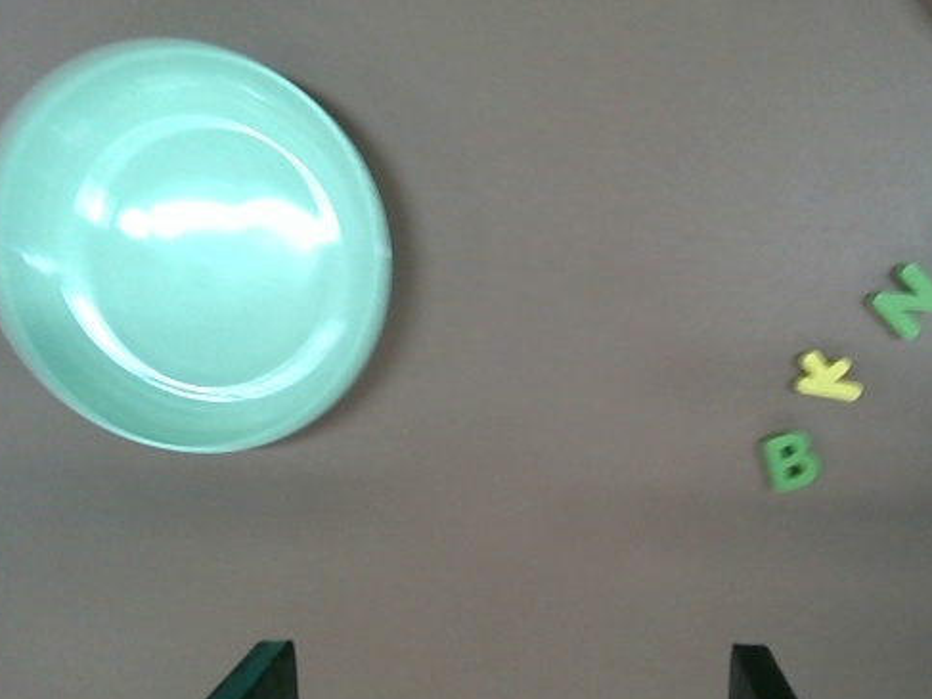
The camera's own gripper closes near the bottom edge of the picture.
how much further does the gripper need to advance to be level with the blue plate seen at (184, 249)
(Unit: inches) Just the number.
9.2
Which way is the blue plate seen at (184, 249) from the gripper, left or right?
left
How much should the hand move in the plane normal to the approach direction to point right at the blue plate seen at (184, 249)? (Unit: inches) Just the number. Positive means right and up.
(-7.3, 4.9)
